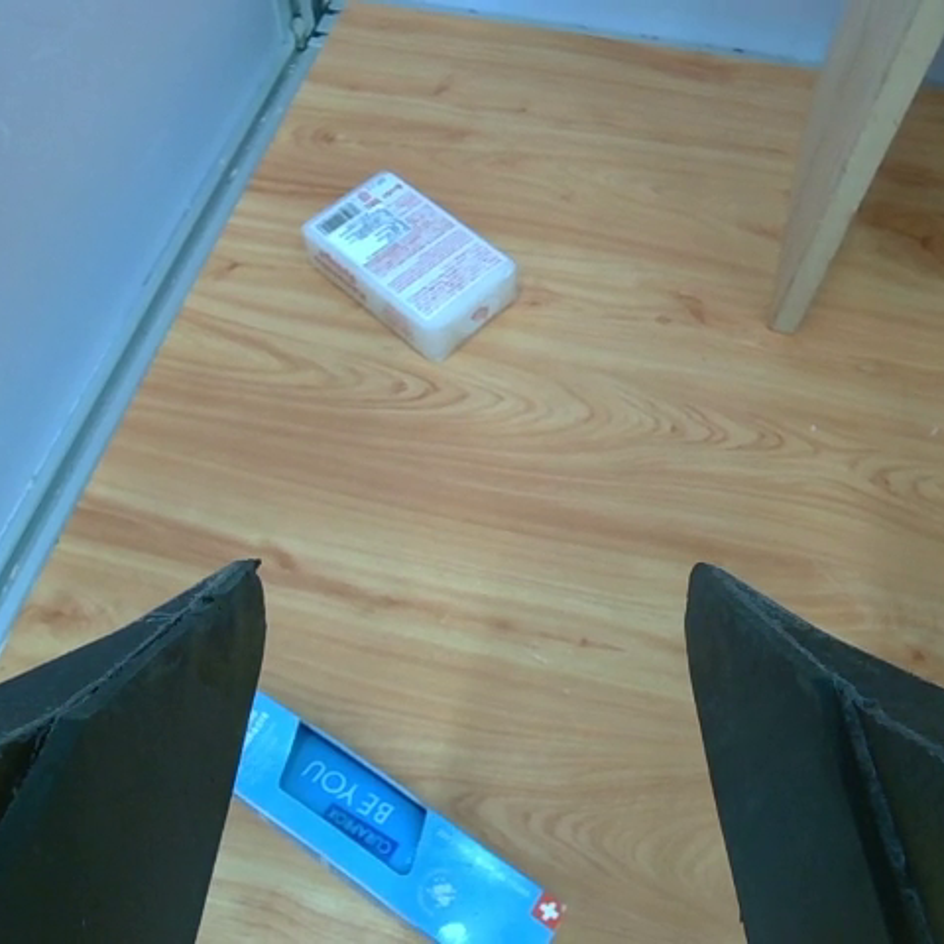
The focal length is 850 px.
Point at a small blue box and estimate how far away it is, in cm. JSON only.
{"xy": [388, 844], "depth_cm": 32.3}
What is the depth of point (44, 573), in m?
0.408
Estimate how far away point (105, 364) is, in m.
0.524
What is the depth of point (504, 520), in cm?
42.3
